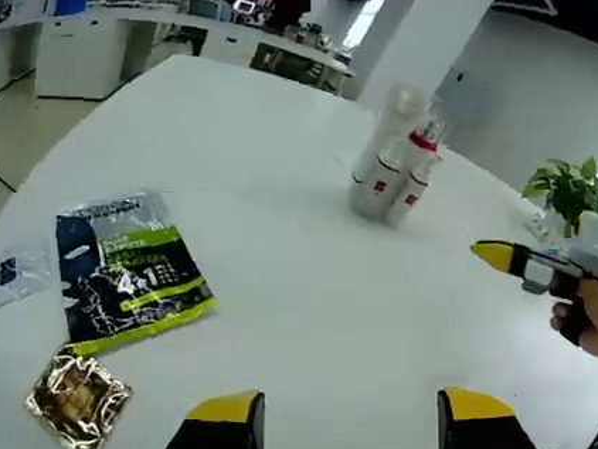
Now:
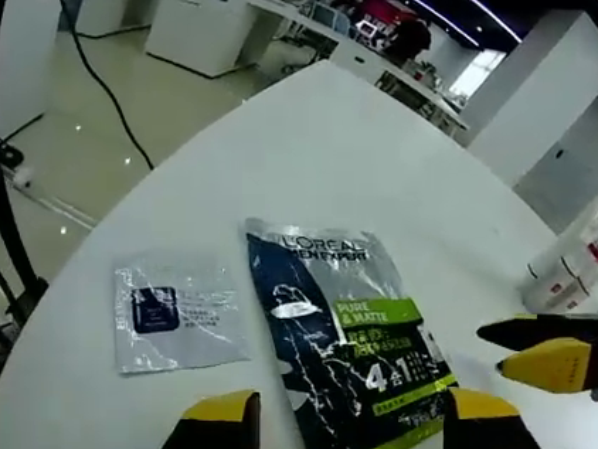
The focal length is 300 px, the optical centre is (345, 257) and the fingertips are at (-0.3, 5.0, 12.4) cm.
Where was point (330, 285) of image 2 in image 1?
[105, 231]
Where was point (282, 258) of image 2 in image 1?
[76, 223]
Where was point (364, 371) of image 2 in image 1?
[118, 281]
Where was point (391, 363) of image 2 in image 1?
[139, 273]
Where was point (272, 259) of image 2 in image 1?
[69, 226]
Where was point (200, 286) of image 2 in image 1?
[30, 253]
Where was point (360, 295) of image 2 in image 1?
[125, 232]
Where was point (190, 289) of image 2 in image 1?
[24, 256]
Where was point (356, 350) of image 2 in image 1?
[111, 268]
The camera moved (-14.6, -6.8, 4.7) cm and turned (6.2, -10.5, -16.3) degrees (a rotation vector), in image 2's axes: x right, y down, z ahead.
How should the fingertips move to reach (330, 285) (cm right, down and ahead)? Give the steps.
Same point in image 1: (105, 231)
Lens distortion: too large to triangulate
Estimated depth ≈ 18.5 cm
Right of the camera = (x − centre x) × depth ÷ focal length = (330 − 345) × 18.5 ÷ 300 = -0.9 cm
Down from the camera = (y − centre y) × depth ÷ focal length = (285 − 257) × 18.5 ÷ 300 = 1.7 cm
From the fingertips = (right, down, depth) − fingertips = (-0.9, 1.7, 18.5) − (-0.3, 5.0, 12.4) = (-0.6, -3.3, 6.1) cm
Between the fingers? no
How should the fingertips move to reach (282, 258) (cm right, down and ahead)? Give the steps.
Same point in image 1: (76, 223)
Lens distortion: too large to triangulate
Estimated depth ≈ 17.8 cm
Right of the camera = (x − centre x) × depth ÷ focal length = (282 − 345) × 17.8 ÷ 300 = -3.7 cm
Down from the camera = (y − centre y) × depth ÷ focal length = (258 − 257) × 17.8 ÷ 300 = 0.1 cm
From the fingertips = (right, down, depth) − fingertips = (-3.7, 0.1, 17.8) − (-0.3, 5.0, 12.4) = (-3.4, -4.9, 5.4) cm
Between the fingers? no
